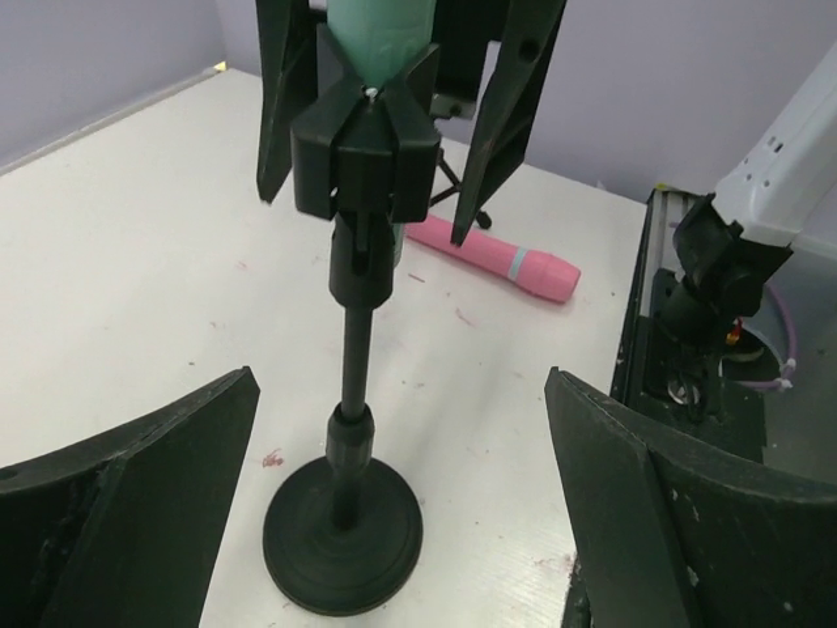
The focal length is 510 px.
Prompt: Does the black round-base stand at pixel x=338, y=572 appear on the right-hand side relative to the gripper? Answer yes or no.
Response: No

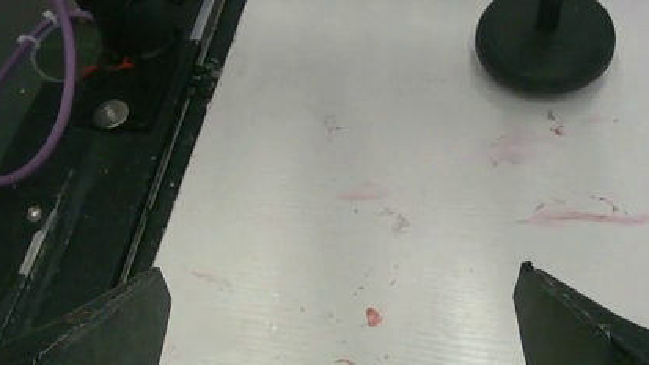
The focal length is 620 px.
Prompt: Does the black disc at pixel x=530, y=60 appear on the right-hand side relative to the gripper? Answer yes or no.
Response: Yes

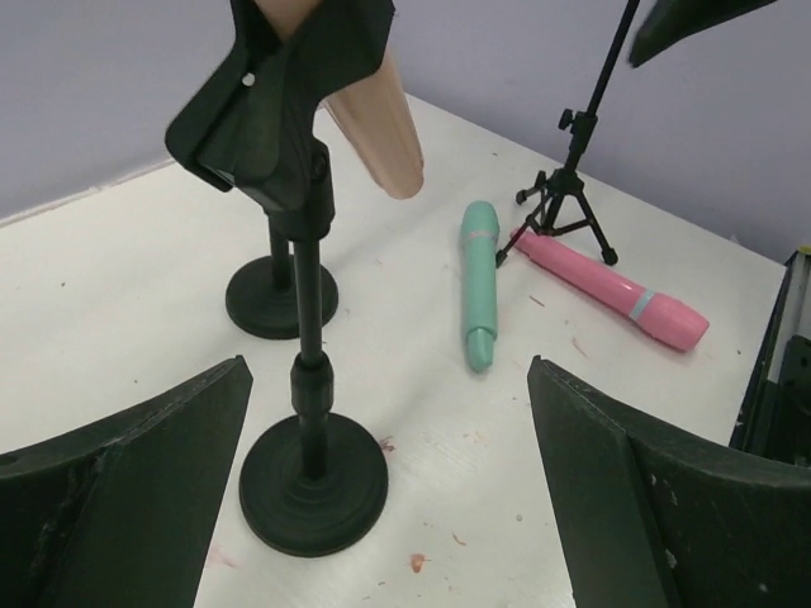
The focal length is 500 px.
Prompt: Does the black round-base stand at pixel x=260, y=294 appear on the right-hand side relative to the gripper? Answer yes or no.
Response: No

